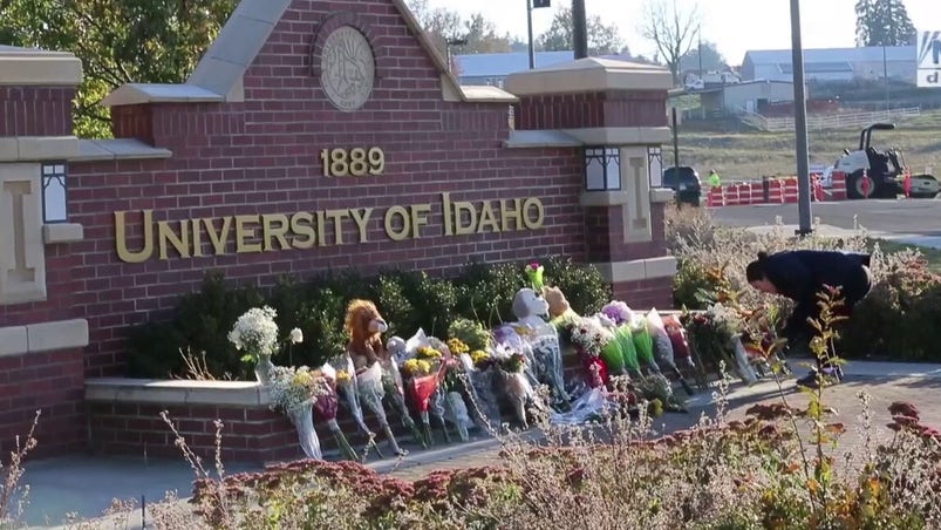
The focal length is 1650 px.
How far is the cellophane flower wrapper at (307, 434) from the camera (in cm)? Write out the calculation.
Edges: (305, 401), (317, 460)
Physical span: about 39.1 cm
Span in the image = sqrt((317 - 305)^2 + (460 - 401)^2) = 60 px
Distance = focal length * physical span / span in the image = 1650 * 39.1 / 60 = 1075.2 cm
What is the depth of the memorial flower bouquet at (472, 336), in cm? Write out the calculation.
Edges: (451, 322), (489, 346)
Physical span: about 33.4 cm
Span in the image = sqrt((489 - 451)^2 + (346 - 322)^2) = 45 px
Distance = focal length * physical span / span in the image = 1650 * 33.4 / 45 = 1224.7 cm
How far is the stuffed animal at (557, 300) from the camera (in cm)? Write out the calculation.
Edges: (548, 285), (557, 318)
Physical span: about 26.9 cm
Span in the image = sqrt((557 - 548)^2 + (318 - 285)^2) = 34 px
Distance = focal length * physical span / span in the image = 1650 * 26.9 / 34 = 1305.4 cm
